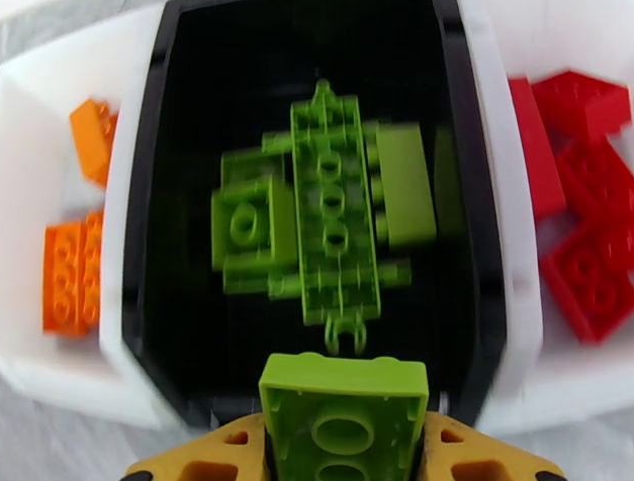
Guess how far the green lego @ <343, 419> is from the lens.
0.07 meters
Guess how far point <600, 230> is from the lens.
0.15 meters
Guess how far point <181, 387> is from the lens.
0.15 meters
Guess how far point <509, 149> is from the lens.
0.12 meters
Guess how far point <589, 54> is from the lens.
0.16 meters
